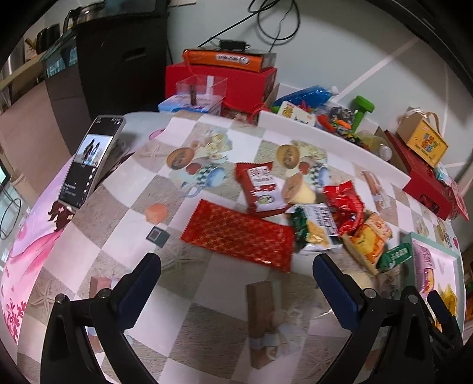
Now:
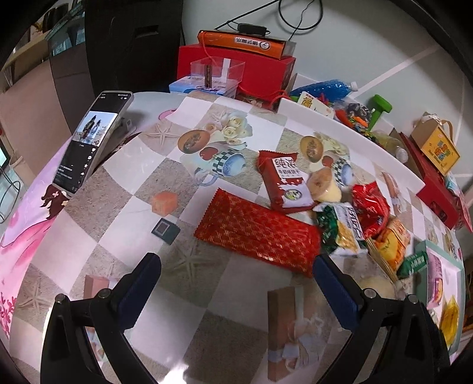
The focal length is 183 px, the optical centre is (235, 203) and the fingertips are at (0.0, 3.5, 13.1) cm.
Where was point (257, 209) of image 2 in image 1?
[235, 214]
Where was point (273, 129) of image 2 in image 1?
[251, 142]
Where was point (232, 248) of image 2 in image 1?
[213, 248]
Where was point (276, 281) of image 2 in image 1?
[253, 276]
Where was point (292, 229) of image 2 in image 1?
[266, 230]
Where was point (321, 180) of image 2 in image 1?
[294, 185]
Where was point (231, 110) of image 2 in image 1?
[213, 127]
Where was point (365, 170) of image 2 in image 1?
[343, 171]
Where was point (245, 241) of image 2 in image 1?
[224, 242]
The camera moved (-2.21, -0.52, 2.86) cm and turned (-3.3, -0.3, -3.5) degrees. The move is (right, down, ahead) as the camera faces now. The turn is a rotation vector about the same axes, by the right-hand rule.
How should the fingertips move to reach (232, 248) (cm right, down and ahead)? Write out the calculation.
Same point in image 1: (213, 248)
Lens distortion: small
Corrected for the turn = (213, 248) rotated by (3.3, 0.3, 3.5) degrees = (212, 236)
Parallax in x = 212 - 232 = -20 px
Pixels from centre = 212 - 235 = -23 px
Depth = (focal length · move right - pixels from centre · move ahead) / parallax = (183 · (-2.21) - (-23) · 2.86) / (-20) = (-404.43 - (-65.78)) / (-20) = -338.65 / (-20) = 16.9 cm
Right of the camera = (x - centre x) · depth / focal length = (232 - 235) · 16.9 / 183 = -0.3 cm
Down from the camera = (y - centre y) · depth / focal length = (248 - 203) · 16.9 / 183 = 4.2 cm
Offset = (right, down, depth) - fingertips = (-0.3, 4.2, 16.9) - (0.0, 3.5, 13.1) = (-0.3, 0.7, 3.8) cm
Between the fingers? no
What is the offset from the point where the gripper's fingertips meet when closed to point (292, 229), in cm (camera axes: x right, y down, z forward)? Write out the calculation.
Same point in image 1: (266, 230)
Lens distortion: small
Corrected for the turn = (266, 230) rotated by (3.3, 0.3, 3.5) degrees = (265, 221)
Parallax in x = 265 - 292 = -27 px
Pixels from centre = 265 - 235 = 30 px
Depth = (focal length · move right - pixels from centre · move ahead) / parallax = (183 · (-2.21) - 30 · 2.86) / (-27) = (-404.43 - 85.8) / (-27) = -490.23 / (-27) = 18.2 cm
Right of the camera ≈ 5.9 cm
Down from the camera ≈ 2.7 cm
Offset = (right, down, depth) - fingertips = (5.9, 2.7, 18.2) - (0.0, 3.5, 13.1) = (5.9, -0.8, 5.1) cm
Between the fingers? no
